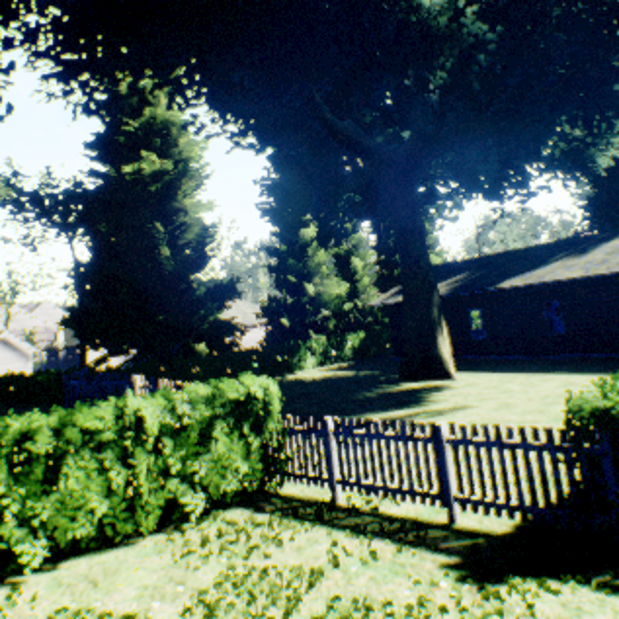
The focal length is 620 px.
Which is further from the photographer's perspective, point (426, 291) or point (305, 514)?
point (426, 291)

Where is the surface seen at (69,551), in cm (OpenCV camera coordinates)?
(-374, 365, 1092)

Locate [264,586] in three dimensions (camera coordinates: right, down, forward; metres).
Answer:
(-0.52, 3.28, 8.47)

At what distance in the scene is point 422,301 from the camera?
28.3 meters

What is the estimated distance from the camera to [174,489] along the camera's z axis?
11.2 meters

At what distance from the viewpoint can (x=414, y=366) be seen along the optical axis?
2825cm

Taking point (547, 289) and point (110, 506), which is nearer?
point (110, 506)

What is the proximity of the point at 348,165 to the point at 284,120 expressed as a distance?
600 cm

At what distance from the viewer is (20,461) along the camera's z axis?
11.0m

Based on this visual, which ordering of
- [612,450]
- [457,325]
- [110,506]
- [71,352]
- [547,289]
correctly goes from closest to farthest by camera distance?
[612,450] < [110,506] < [547,289] < [457,325] < [71,352]

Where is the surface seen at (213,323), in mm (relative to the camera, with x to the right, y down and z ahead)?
(-6835, 605, 46710)

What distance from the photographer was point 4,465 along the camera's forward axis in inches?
384

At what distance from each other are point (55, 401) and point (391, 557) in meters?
34.1

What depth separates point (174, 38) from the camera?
2196 cm

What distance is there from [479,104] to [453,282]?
13.4 metres

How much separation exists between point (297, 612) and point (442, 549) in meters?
2.20

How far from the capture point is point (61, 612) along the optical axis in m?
8.59

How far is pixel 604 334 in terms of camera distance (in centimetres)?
2739

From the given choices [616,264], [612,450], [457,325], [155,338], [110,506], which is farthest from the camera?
[155,338]

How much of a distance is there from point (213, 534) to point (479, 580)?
458 cm

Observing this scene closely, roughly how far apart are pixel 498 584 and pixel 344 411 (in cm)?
1445

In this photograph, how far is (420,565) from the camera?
842 cm
